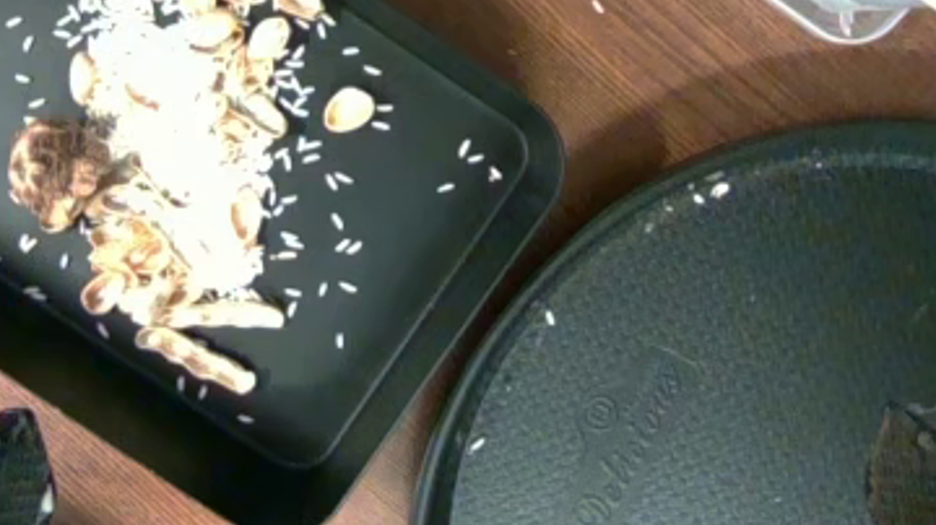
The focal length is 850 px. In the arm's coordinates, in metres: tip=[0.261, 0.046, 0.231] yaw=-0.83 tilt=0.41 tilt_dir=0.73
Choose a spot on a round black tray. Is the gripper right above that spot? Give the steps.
Round black tray: pixel (861, 266)
Going straight down, the gripper lands at: (460, 213)
Gap right in the image ≈ 0.161 m
Gap up in the image ≈ -0.020 m
Image right, in the arm's axes = (cos(yaw), sin(yaw)) = (cos(-0.83), sin(-0.83)) = (0.675, -0.738)
Image up, in the arm's axes = (-sin(yaw), cos(yaw)) = (0.738, 0.675)
Move = gap right * image right + gap up * image up = 0.161 * (0.675, -0.738) + (-0.020) * (0.738, 0.675) = (0.094, -0.132) m
New position = tip + move = (0.261, 0.046) + (0.094, -0.132) = (0.355, -0.086) m
Distance to move = sqrt(0.094^2 + (-0.132)^2) = 0.162 m
Lined up (within 0.02 m)? 0.162 >= 0.02, so no
